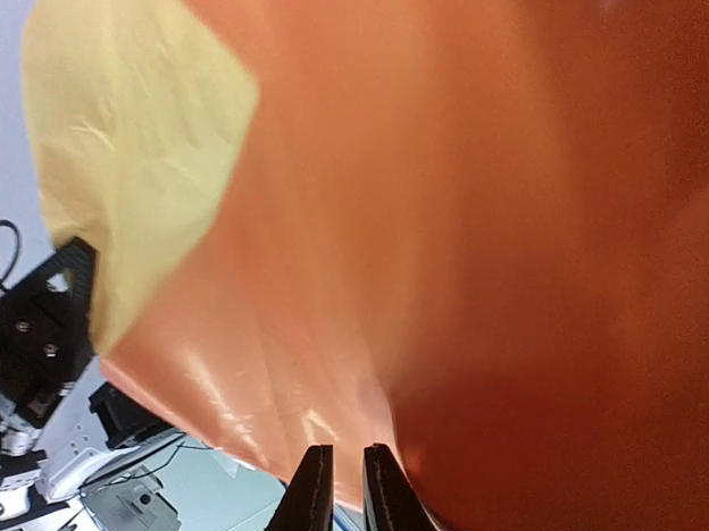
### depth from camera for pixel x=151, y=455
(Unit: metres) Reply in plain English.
The camera is separated from pixel x=151, y=455 by 0.652 m.

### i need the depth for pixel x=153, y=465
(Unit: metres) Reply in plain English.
Pixel x=153, y=465 lies at roughly 0.682 m from the camera.

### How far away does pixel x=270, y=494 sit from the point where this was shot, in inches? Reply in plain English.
The estimated depth of pixel x=270, y=494 from the camera is 60.7 in.

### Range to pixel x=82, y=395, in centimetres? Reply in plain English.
The z-distance from the camera to pixel x=82, y=395 is 32.9 cm.

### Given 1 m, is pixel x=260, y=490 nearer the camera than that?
nope

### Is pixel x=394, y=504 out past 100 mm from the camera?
nope

